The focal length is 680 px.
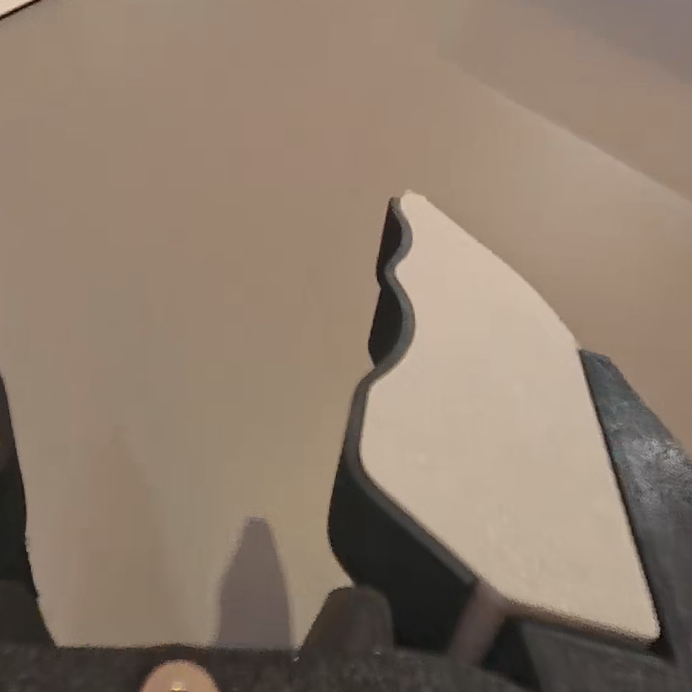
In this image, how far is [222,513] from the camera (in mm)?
223

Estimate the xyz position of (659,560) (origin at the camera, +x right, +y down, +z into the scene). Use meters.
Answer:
(0.028, 0.019, 0.077)

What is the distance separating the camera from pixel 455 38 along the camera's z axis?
0.379m

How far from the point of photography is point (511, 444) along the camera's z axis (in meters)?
0.084

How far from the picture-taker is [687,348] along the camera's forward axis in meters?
0.294

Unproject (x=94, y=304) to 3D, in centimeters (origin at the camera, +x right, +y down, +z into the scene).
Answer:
(-9.8, -1.7, 25.0)

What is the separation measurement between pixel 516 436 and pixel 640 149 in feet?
1.020

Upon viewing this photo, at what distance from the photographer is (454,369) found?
0.299 feet

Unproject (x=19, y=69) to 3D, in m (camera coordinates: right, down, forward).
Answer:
(-0.168, -0.144, 0.307)

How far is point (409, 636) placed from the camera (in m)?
0.080

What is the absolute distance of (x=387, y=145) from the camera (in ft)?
1.066

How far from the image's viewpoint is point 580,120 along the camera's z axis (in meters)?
0.356

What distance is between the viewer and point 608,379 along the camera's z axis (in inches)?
3.76
